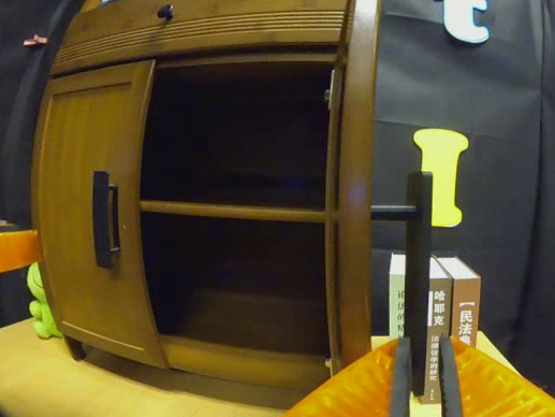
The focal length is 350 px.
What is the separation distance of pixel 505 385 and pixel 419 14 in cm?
113.4

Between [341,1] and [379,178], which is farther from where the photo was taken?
[379,178]

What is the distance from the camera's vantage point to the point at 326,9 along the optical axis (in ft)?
1.23

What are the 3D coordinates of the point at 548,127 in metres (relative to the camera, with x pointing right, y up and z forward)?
(0.794, 0.281, 0.764)

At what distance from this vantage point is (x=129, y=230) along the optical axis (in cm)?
46.4

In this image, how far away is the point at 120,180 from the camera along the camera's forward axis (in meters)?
0.46

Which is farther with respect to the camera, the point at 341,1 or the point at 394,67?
the point at 394,67

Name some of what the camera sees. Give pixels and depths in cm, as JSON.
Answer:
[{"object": "shoe cabinet", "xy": [200, 19], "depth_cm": 42.5}]

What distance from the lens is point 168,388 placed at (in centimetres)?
53.6

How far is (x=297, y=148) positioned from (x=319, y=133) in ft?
0.20

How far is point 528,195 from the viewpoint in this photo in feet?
2.67

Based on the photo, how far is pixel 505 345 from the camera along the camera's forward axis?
853 millimetres

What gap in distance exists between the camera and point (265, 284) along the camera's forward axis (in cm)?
78.9

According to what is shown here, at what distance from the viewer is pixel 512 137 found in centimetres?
81.2

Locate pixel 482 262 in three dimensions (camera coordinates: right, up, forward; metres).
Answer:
(0.586, -0.195, 0.863)

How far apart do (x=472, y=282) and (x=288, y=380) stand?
297 millimetres

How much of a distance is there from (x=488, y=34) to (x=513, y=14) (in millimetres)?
171
